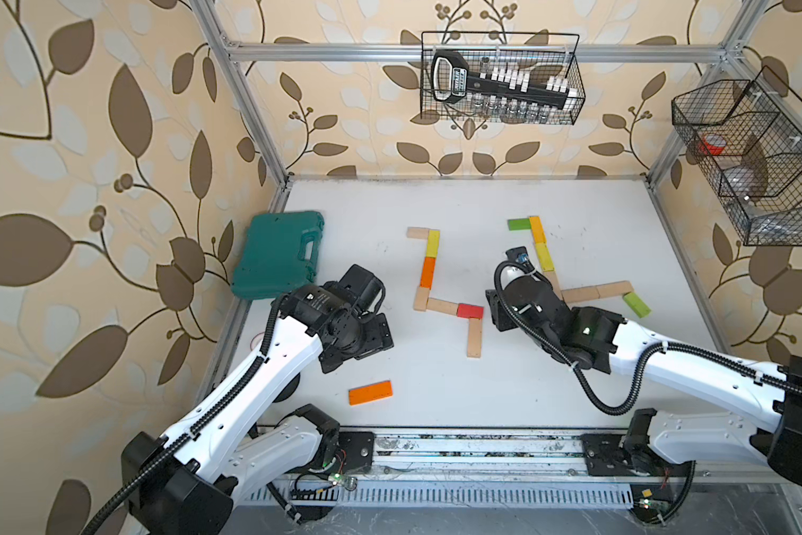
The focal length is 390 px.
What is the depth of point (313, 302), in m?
0.527
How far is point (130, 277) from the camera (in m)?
0.681
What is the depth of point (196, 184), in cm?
85.7
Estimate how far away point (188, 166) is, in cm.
83.8
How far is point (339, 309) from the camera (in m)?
0.525
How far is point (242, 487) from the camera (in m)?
0.478
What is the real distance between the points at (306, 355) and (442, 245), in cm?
60.5
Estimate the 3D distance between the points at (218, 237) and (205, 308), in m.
0.170
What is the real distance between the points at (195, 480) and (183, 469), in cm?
1.9
